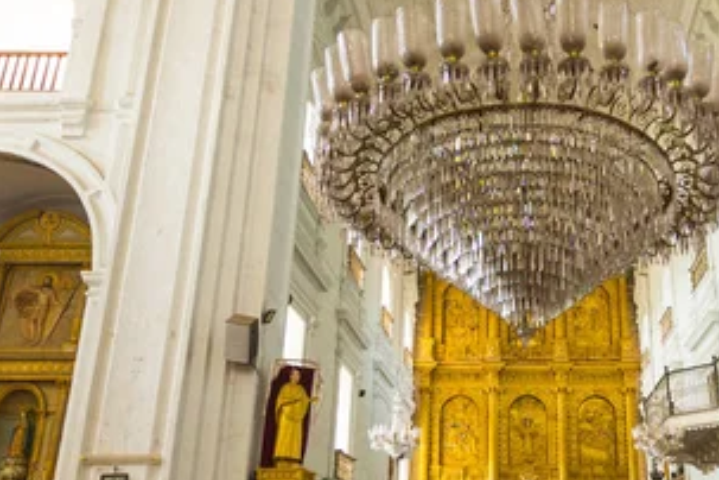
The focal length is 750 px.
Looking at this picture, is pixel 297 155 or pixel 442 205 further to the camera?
pixel 297 155

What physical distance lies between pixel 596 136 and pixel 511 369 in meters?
13.8

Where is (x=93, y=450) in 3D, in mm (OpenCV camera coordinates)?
(-2394, 1954, 7285)

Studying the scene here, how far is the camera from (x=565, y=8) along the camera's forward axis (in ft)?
16.5

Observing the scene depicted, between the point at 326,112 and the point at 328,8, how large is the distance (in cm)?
669

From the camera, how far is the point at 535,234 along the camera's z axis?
6.48 metres

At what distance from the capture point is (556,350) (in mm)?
18441

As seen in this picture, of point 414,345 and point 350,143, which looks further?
point 414,345

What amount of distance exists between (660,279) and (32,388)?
13556 mm

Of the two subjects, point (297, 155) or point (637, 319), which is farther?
point (637, 319)

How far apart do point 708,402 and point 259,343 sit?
6487 millimetres

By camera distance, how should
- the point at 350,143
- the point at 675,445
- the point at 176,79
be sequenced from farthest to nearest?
the point at 675,445 > the point at 176,79 > the point at 350,143

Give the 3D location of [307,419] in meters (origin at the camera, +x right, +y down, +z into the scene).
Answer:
(-0.50, 1.79, 7.51)

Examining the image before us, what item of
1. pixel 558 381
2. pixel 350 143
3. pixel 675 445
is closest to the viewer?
pixel 350 143

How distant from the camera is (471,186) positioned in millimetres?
6304

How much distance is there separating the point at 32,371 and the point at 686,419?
28.3 ft

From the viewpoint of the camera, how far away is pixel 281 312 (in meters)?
8.54

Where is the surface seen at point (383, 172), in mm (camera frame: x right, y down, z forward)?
(219, -547, 6273)

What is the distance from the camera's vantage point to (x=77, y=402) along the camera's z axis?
750cm

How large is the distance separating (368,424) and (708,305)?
6678 millimetres

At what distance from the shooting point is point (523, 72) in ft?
16.9

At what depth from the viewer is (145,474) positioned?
7.09 m

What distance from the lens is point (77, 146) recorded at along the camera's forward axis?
8832 mm
